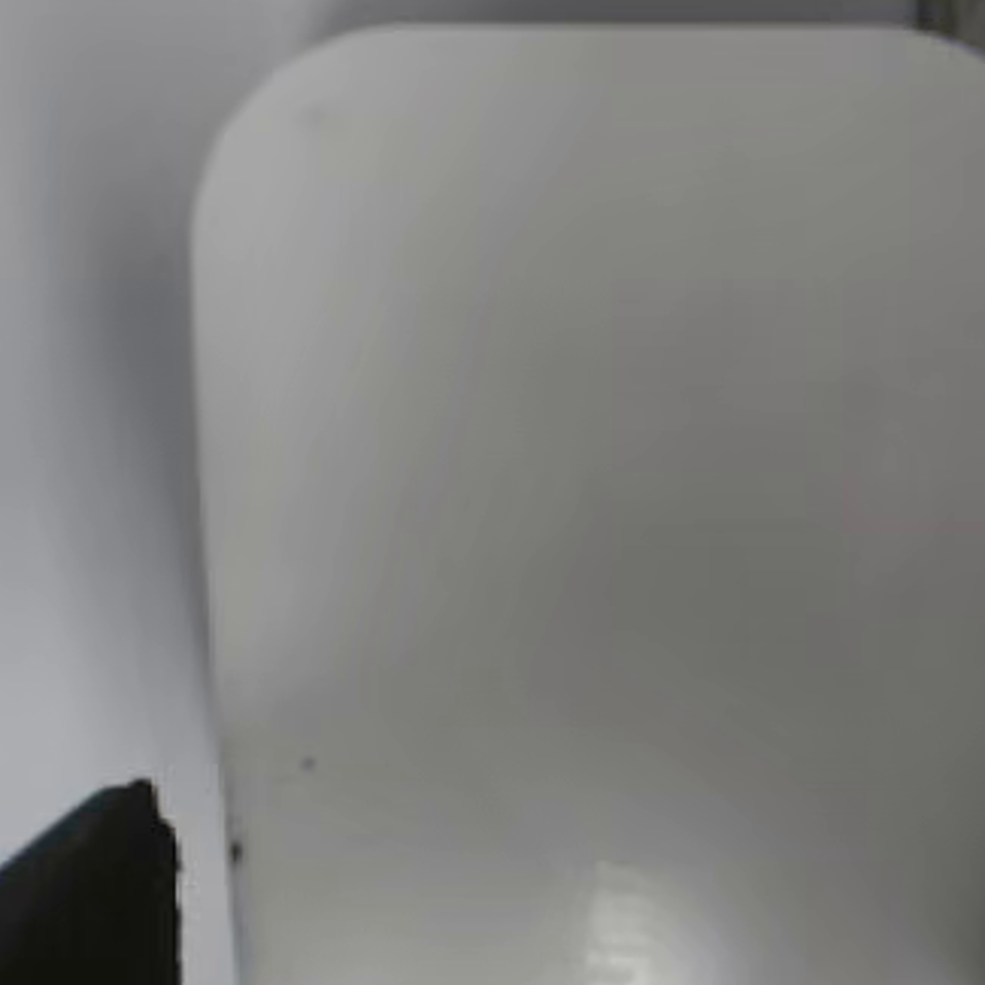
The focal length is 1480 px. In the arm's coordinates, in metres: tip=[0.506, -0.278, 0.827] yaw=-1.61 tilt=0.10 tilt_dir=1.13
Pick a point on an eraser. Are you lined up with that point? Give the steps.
Eraser: at (631, 680)
Going straight down, the gripper lands at: (604, 875)
Error right in the image ~ 0.001 m
Error up in the image ~ 0.017 m
Image right, in the arm's axes = (cos(yaw), sin(yaw)) = (cos(-1.61), sin(-1.61)) = (-0.039, -0.999)
Image up, in the arm's axes = (-sin(yaw), cos(yaw)) = (0.999, -0.039)
Move = error right * image right + error up * image up = 0.001 * (-0.039, -0.999) + 0.017 * (0.999, -0.039) = (0.017, -0.002) m
New position = tip + move = (0.506, -0.278) + (0.017, -0.002) = (0.523, -0.280) m
Distance to move = sqrt(0.017**2 + (-0.002)**2) = 0.017 m
Lined up (within 0.02 m)? 0.017 < 0.02, so yes
